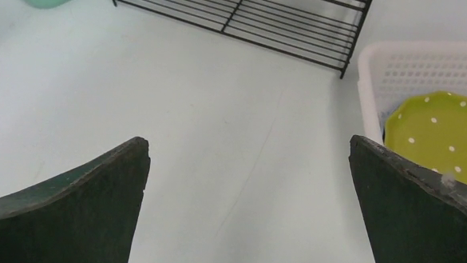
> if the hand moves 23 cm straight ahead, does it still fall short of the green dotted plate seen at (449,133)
No.
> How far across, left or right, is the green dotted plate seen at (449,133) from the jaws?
For the green dotted plate seen at (449,133): 269 mm to the right.
